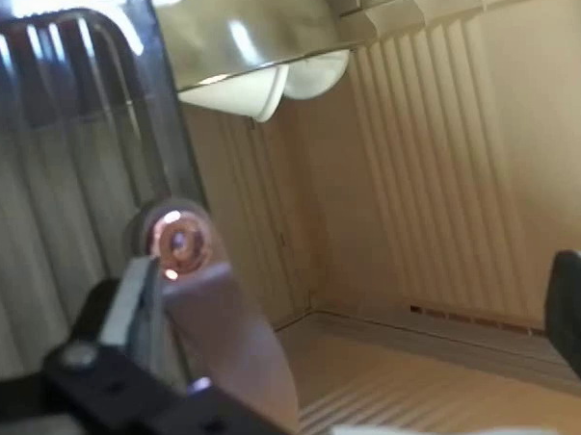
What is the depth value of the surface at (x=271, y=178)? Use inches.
~20.9 inches
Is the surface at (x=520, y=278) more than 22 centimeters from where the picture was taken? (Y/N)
Y
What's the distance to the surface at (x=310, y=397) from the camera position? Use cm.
~45.1 centimeters
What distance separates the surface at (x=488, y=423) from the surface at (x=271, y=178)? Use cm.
~23.4 centimeters
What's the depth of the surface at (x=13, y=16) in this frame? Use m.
~0.142 meters
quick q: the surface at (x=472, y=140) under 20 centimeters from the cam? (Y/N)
N
